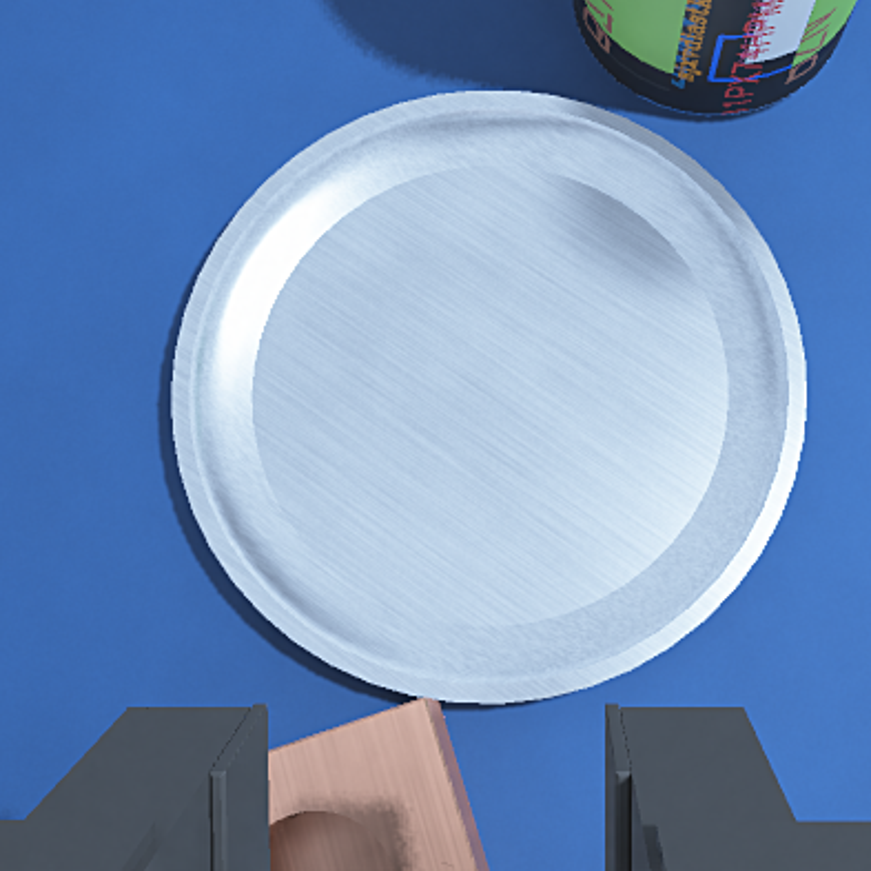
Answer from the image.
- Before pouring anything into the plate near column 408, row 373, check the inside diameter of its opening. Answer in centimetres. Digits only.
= 13
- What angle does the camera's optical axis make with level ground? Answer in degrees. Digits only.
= 76
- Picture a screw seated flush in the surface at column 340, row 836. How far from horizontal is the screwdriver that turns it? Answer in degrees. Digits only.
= 90
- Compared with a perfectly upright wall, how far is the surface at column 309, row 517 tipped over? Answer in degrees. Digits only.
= 90
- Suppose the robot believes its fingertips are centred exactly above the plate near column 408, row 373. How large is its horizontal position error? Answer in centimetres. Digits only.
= 8
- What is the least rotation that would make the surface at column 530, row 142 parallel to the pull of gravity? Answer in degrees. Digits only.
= 67
